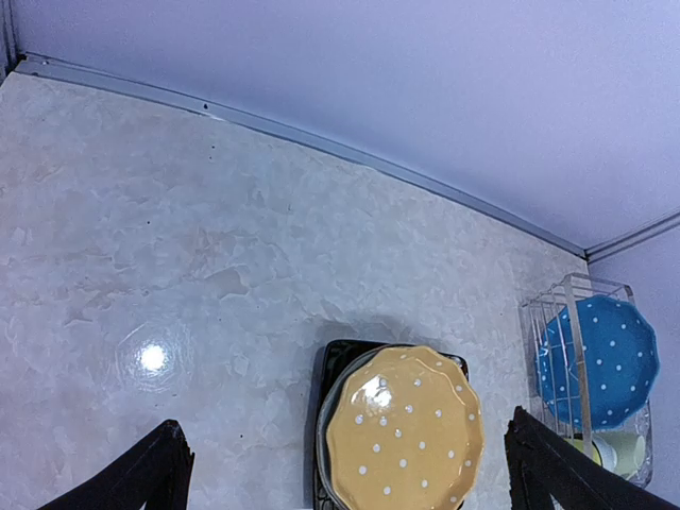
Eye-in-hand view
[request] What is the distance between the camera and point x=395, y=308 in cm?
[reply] 43.4 cm
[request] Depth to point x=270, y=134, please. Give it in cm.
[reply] 43.9 cm
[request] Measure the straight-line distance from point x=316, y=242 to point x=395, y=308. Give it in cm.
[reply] 12.1 cm
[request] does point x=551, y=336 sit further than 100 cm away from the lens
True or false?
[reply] False
